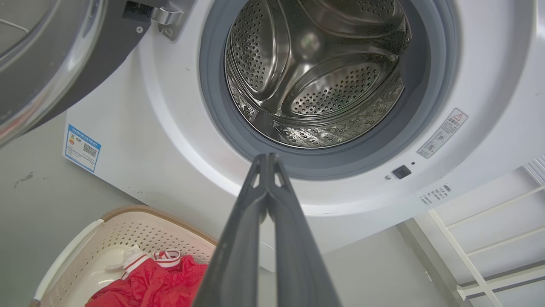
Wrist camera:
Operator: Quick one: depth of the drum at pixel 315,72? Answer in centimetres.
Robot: 65.3 centimetres, roughly.
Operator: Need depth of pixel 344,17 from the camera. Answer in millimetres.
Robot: Depth: 552 millimetres.
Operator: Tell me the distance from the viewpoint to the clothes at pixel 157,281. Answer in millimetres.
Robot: Looks like 366 millimetres.
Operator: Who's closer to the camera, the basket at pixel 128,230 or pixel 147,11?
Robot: Pixel 147,11 is closer.
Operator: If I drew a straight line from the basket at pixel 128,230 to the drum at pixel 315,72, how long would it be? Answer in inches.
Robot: About 24.8 inches, straight-line.
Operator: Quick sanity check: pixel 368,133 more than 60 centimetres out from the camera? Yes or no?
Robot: No
